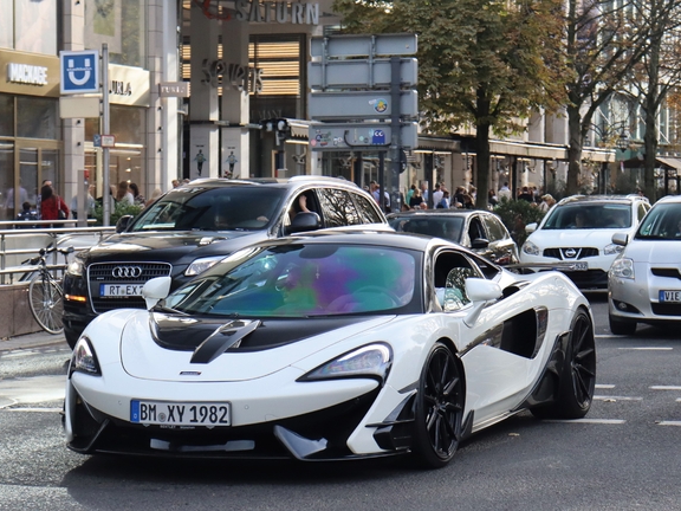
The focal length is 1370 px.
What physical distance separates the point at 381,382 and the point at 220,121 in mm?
38123

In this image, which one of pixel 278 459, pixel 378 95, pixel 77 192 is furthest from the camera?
pixel 77 192

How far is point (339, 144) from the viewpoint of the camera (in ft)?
79.3

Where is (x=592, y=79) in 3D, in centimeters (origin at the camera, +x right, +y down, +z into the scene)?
(774, -538, 4215)

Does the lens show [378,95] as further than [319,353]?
Yes

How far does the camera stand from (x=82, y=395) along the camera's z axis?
649 centimetres

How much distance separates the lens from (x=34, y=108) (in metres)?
30.9

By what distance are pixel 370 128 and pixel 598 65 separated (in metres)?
20.8

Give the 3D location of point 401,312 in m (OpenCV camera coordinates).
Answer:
(0.31, 0.29, 6.95)

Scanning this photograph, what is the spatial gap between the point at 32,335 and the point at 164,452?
9.27m

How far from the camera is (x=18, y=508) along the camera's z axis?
584 cm

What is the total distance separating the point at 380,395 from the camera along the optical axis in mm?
6283

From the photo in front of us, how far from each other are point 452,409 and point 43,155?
25.5 meters

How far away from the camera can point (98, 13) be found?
33.5 metres

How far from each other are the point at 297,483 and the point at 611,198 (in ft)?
56.3

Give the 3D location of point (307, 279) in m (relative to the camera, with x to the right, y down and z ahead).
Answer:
(-0.17, 0.13, 7.29)

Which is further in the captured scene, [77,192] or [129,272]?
[77,192]

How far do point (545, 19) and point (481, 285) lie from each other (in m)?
27.9

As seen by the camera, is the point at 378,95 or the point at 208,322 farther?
the point at 378,95

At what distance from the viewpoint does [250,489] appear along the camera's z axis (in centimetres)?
630

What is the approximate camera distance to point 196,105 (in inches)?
1708

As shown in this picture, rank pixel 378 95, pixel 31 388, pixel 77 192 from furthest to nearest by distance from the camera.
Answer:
pixel 77 192 → pixel 378 95 → pixel 31 388

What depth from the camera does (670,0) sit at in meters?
42.2
